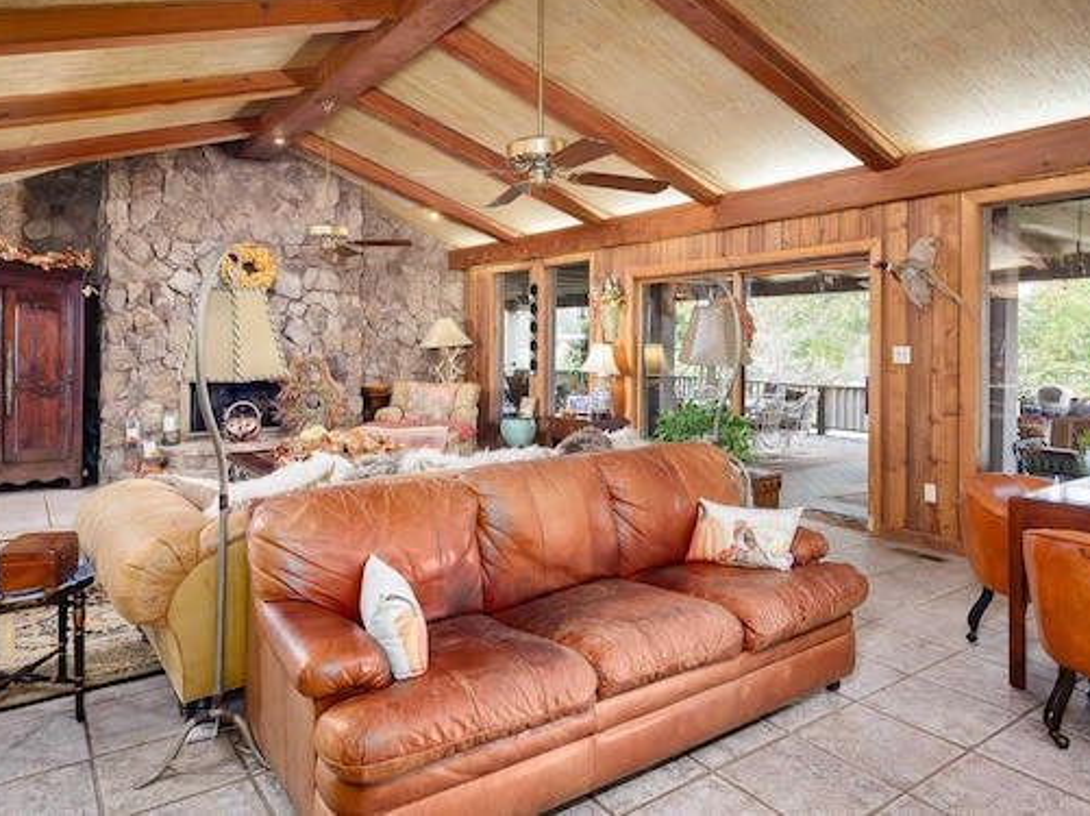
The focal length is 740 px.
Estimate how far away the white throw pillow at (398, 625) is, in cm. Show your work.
Edges: (365, 560), (423, 674)
Physical span ≈ 35.0 cm
Apparent span = √((423 - 365)² + (674 - 560)²) = 128 px
Distance = focal length × physical span / apparent span = 740 × 35.0 / 128 = 202.3 cm
